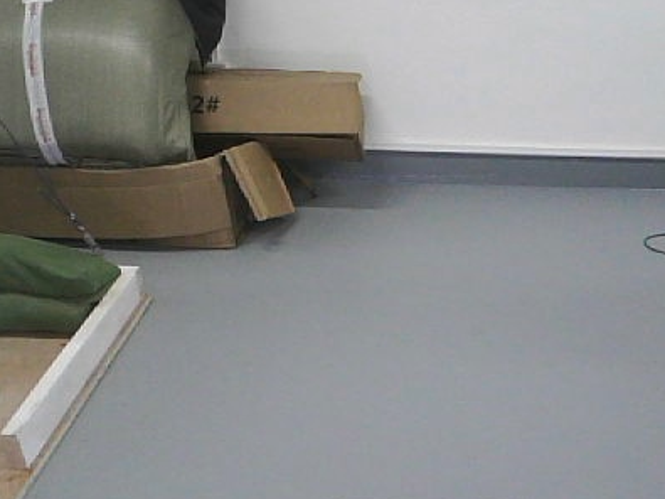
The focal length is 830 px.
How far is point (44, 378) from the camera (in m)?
1.59
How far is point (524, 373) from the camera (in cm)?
181.5
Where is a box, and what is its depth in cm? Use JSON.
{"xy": [305, 113], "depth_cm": 238.8}
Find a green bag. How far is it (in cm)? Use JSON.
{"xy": [2, 263], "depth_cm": 180.8}
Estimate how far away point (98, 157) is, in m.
2.15
